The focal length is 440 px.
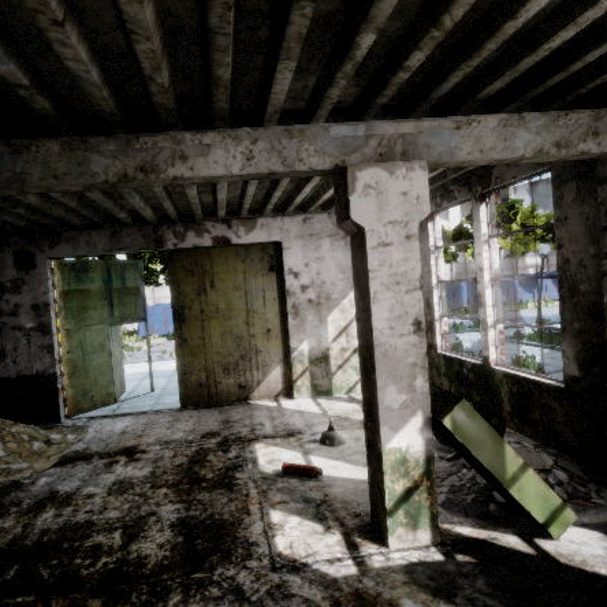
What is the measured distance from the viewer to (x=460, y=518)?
204 inches

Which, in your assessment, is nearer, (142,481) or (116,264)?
(142,481)

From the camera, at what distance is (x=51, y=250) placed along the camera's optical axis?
31.4ft

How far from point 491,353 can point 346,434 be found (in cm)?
303

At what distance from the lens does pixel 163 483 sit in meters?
6.35

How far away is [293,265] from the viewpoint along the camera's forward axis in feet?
35.0

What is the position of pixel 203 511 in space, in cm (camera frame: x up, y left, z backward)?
(-265, 130, -548)

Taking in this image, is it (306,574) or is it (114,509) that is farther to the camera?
(114,509)

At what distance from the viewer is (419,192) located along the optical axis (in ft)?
15.1

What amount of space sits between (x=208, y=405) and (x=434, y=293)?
5.95m

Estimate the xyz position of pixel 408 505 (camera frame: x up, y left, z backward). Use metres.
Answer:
(-2.07, -1.05, -4.66)

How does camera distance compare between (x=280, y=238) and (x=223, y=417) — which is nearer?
(x=223, y=417)

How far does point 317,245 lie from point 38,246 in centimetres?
658

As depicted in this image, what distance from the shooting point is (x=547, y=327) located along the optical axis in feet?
23.4

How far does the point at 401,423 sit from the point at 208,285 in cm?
704

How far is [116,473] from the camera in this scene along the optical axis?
6.75 meters

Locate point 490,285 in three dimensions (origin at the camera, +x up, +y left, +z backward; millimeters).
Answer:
(345, -3340, -8390)

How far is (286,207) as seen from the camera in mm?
9836

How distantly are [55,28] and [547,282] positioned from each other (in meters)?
37.5

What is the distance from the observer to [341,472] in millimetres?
6524

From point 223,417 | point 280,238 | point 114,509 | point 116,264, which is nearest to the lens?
point 114,509

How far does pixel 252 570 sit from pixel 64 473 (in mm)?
4237

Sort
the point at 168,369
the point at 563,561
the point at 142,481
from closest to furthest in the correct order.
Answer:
1. the point at 563,561
2. the point at 142,481
3. the point at 168,369
